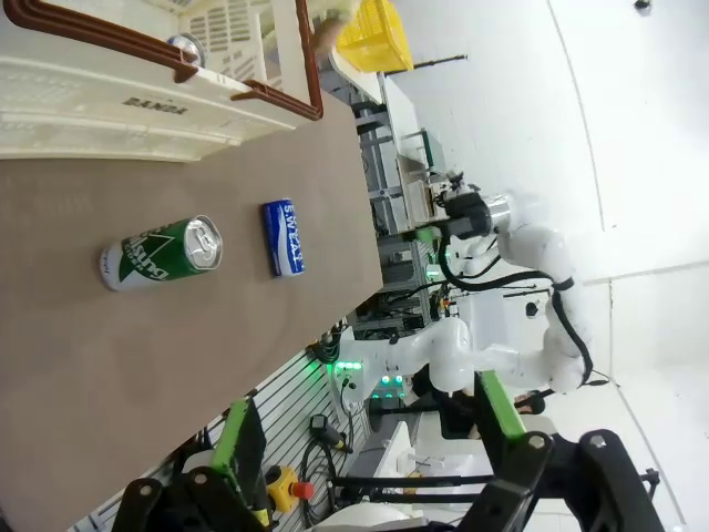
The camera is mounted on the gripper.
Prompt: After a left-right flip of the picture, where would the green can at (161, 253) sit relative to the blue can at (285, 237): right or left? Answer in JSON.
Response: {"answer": "right"}

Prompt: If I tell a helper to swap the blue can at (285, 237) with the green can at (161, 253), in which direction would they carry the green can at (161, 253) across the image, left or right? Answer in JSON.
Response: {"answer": "right"}

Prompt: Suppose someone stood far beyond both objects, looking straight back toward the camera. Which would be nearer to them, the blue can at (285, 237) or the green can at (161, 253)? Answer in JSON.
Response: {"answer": "the blue can"}

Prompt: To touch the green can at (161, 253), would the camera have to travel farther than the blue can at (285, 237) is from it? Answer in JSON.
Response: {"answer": "no"}

